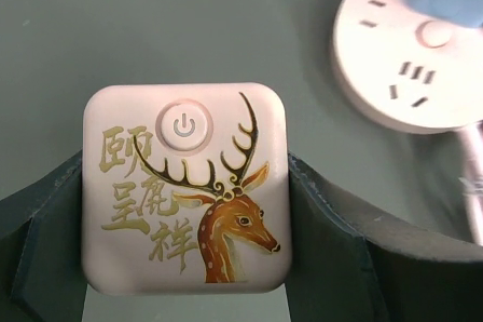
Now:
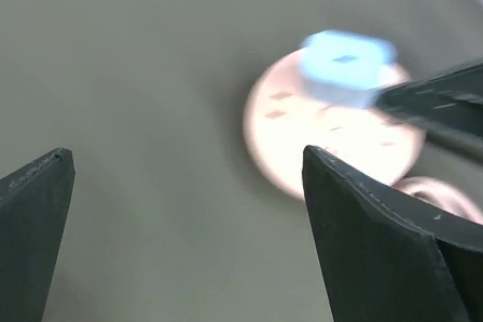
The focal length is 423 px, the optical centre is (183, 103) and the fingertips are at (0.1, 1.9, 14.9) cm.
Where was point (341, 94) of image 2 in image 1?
[458, 4]
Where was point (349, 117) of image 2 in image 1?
[455, 35]
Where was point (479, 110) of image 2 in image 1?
out of view
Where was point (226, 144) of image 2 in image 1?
[307, 56]
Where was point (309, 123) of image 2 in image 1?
[405, 38]
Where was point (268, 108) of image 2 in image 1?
[360, 17]
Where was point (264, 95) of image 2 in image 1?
[358, 2]
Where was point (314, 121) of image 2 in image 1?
[411, 36]
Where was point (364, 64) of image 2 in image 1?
out of view
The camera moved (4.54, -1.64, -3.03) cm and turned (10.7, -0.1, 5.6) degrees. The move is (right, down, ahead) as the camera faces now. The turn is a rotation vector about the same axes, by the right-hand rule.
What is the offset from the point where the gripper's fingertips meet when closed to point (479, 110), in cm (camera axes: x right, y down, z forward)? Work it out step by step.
In image 1: out of view, so can't triangulate
Depth by eye ≈ 22.4 cm
Right of the camera ≈ 15.9 cm
Down from the camera ≈ 0.4 cm
From the fingertips = (right, down, depth) - fingertips = (15.9, 0.4, 22.4) - (0.1, 1.9, 14.9) = (15.8, -1.5, 7.5) cm
Is that point where the fingertips would close? no
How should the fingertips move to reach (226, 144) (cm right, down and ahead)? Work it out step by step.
In image 1: (307, 56)
Lens distortion: small
Without the rotation = (307, 56) rotated by (-10.7, 0.1, -5.6) degrees = (306, 123)
Shift in x = 306 - 226 = 80 px
Pixels from centre = 306 - 183 = 123 px
Depth = (focal length × move right - pixels from centre × move ahead) / shift = (423 × 4.54 - 123 × (-3.03)) / 80 = (1920.42 - (-372.69)) / 80 = 2293.11 / 80 = 28.7 cm
Right of the camera = (x - centre x) × depth / focal length = (226 - 183) × 28.7 / 423 = 2.9 cm
Down from the camera = (y - centre y) × depth / focal length = (144 - 103) × 28.7 / 423 = 2.8 cm
From the fingertips = (right, down, depth) - fingertips = (2.9, 2.8, 28.7) - (0.1, 1.9, 14.9) = (2.8, 0.9, 13.8) cm
Is that point where the fingertips would close? no
